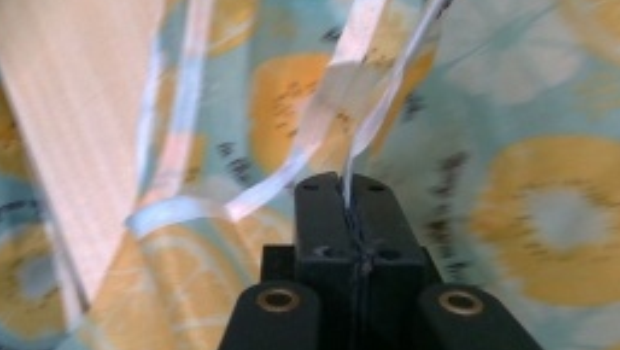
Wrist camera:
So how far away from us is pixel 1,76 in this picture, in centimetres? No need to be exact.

20 centimetres

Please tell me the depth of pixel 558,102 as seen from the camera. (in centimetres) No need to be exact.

14 centimetres

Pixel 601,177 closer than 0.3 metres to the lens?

yep

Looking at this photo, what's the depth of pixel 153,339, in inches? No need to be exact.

6 inches

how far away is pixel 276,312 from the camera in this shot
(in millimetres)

68 millimetres

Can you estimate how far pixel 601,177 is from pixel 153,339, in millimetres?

125 millimetres

